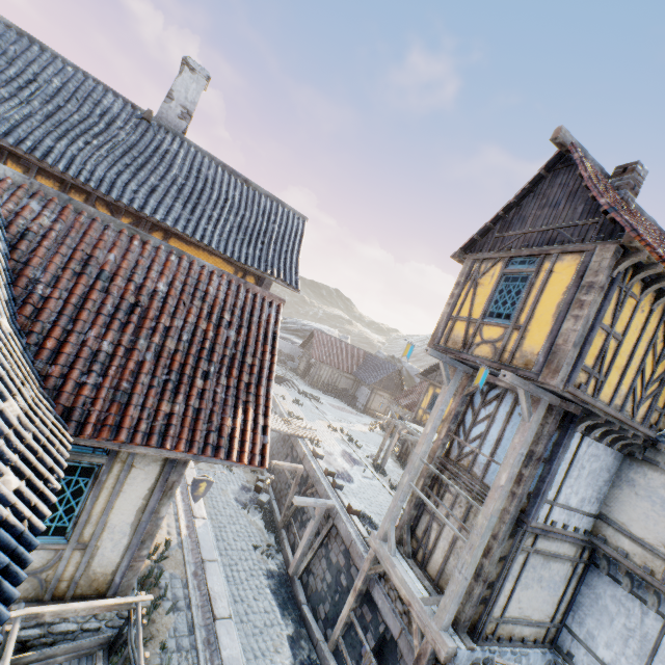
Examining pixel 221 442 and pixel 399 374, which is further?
pixel 399 374

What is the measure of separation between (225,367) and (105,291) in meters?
2.40

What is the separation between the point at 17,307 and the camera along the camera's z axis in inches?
189

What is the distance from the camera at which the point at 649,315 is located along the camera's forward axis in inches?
277

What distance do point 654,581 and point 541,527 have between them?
228 cm

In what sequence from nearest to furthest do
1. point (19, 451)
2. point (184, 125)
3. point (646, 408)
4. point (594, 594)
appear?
point (19, 451), point (646, 408), point (594, 594), point (184, 125)

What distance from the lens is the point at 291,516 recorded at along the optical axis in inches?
600

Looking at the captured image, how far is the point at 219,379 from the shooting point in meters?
6.28

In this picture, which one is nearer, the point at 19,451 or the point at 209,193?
the point at 19,451

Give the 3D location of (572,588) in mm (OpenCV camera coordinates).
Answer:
(6230, 6662, 8648)

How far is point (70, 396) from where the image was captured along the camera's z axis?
4.70 metres

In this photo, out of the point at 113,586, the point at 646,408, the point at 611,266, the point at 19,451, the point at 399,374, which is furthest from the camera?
the point at 399,374

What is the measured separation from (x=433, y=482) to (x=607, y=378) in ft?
18.5

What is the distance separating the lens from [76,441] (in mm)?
4598

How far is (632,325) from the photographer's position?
6.94 m

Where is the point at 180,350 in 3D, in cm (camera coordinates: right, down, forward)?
(-275, 33, 601)

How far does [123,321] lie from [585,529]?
11559mm

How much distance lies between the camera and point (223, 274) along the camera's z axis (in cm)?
733

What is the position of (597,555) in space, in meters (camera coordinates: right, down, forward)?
(6.60, 5.54, 8.27)

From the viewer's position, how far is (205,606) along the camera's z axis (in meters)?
6.71

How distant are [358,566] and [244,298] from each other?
924 cm

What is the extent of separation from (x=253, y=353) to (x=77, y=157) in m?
6.79
